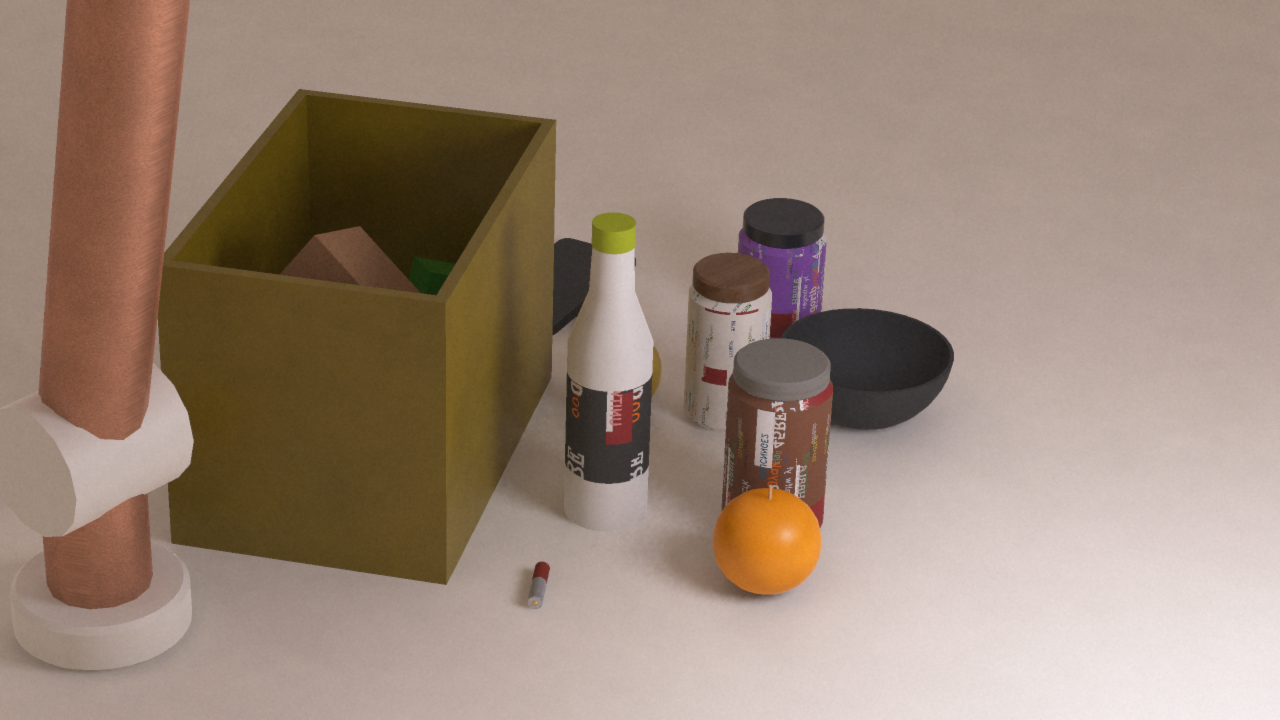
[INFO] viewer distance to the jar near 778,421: 1.91 m
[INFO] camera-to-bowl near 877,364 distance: 2.17 m
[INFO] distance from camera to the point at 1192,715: 1.81 m
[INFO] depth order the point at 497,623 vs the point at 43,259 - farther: the point at 43,259
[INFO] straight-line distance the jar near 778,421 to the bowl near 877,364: 0.28 m
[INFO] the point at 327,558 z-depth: 1.92 m
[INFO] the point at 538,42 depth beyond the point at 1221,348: 0.51 m
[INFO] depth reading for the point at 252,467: 1.90 m
